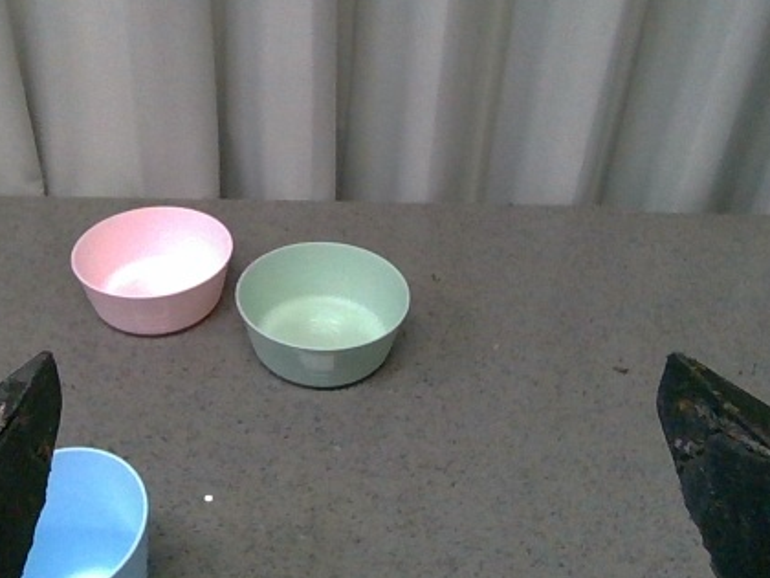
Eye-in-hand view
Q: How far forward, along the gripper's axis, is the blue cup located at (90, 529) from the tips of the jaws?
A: 0.158 meters or so.
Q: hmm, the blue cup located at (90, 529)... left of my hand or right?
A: Easy: left.
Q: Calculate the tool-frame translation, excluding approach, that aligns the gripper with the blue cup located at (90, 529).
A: It's 0.106 meters left and 0.251 meters down.
